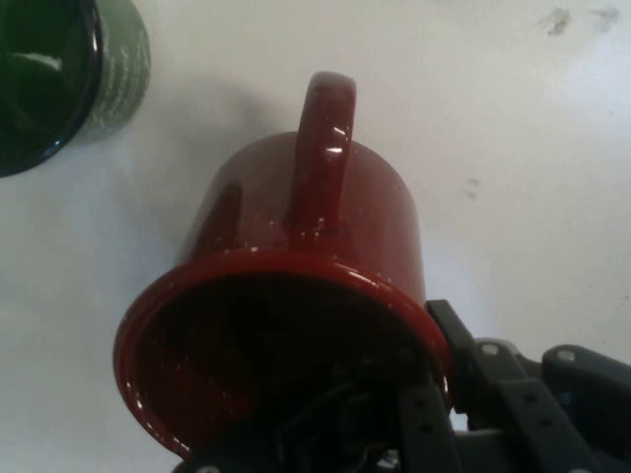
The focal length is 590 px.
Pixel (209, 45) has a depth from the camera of 266 millimetres.
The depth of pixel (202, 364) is 196 millimetres.
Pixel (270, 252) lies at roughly 133 millimetres from the camera.
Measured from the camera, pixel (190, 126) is 275 millimetres away.
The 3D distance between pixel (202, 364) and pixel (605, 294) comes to 200 millimetres.
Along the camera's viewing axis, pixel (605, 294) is 289 millimetres out.
